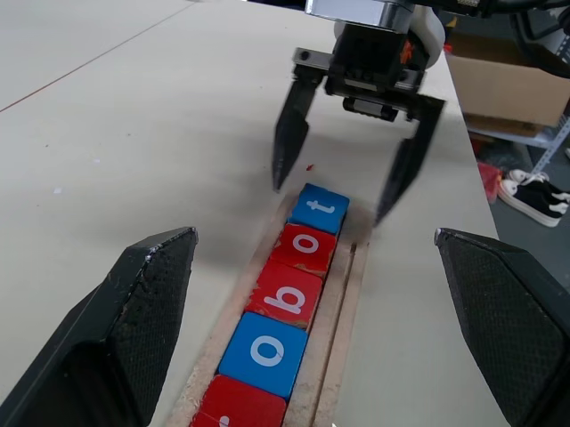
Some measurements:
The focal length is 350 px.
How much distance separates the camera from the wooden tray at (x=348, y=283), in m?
0.176
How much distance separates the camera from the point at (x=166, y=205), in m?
0.205
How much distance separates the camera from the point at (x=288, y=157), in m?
0.208
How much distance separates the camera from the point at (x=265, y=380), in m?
0.131
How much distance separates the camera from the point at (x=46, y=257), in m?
0.171
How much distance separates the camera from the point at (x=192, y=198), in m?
0.211
